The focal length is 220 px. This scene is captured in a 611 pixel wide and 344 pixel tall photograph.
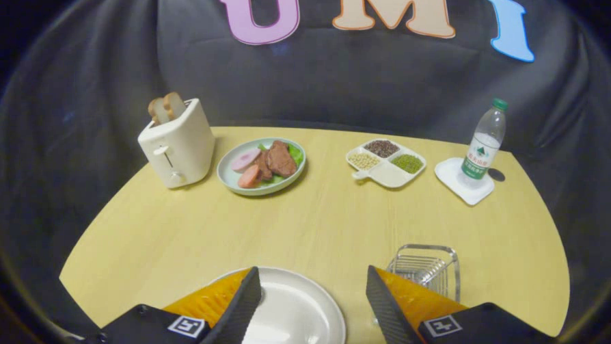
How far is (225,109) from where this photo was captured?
32.62 inches

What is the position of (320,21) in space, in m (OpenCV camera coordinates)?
(0.033, -0.507, 0.513)

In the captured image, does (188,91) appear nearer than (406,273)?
No

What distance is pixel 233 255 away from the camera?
0.348m

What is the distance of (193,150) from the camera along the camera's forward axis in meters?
0.490

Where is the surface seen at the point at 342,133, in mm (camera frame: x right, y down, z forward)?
(111, -134, 665)

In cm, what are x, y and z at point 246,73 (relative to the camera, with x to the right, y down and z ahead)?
(-21.1, -39.6, 69.8)

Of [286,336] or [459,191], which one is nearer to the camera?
[286,336]

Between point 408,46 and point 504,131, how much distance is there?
0.381 m

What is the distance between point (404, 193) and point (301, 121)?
1.589ft

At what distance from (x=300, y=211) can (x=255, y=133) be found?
0.424 metres

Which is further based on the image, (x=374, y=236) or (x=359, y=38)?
(x=359, y=38)

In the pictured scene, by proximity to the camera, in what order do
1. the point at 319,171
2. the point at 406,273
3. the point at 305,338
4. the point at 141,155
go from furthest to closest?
the point at 141,155 > the point at 319,171 > the point at 406,273 > the point at 305,338

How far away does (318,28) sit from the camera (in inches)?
20.87

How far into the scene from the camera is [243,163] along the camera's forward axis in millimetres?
551

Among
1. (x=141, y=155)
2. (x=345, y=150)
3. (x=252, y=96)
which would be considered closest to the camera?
(x=345, y=150)

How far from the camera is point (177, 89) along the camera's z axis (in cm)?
81.8

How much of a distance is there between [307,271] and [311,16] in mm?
730

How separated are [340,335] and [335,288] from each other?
8.7cm

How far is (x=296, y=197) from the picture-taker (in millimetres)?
451

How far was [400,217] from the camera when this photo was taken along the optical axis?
0.374 meters

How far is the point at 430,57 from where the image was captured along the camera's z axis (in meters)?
0.484

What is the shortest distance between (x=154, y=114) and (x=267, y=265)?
0.508 meters
